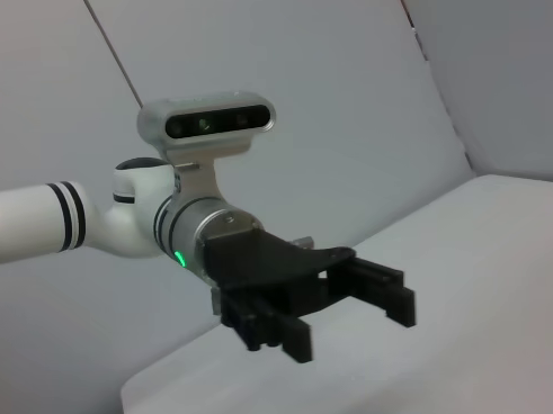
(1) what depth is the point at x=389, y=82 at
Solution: 38.4 inches
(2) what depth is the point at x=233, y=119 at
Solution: 19.4 inches
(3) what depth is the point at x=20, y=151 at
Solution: 32.2 inches
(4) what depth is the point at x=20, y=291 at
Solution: 33.3 inches
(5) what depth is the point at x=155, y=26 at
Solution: 33.6 inches
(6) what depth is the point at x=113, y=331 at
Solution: 35.1 inches
